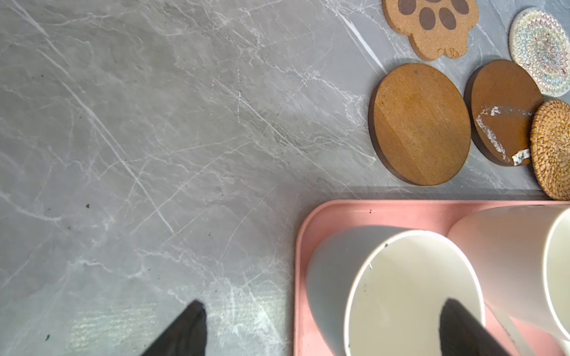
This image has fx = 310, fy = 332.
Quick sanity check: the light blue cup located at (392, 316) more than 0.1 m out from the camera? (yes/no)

Yes.

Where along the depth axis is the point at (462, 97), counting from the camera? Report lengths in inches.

11.8 in.

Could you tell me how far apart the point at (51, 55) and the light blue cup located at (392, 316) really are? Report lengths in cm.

28.4 cm.

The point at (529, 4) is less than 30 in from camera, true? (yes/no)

Yes.

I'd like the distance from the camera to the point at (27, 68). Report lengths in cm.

22.1 cm.

